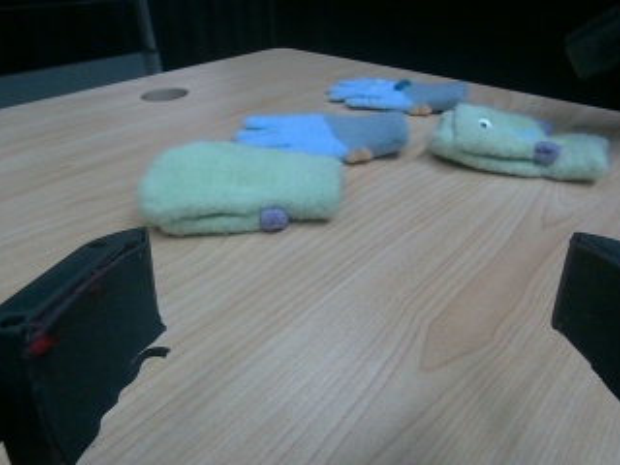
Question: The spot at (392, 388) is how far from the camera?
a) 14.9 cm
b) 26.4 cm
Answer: a

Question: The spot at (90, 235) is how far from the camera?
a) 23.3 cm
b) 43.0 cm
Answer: a

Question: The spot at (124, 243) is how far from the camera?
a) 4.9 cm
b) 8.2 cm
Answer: b

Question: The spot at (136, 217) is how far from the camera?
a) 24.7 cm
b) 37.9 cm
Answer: a

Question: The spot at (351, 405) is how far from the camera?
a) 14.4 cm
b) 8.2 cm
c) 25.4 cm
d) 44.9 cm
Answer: a

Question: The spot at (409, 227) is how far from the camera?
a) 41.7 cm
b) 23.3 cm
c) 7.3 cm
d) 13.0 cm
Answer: b

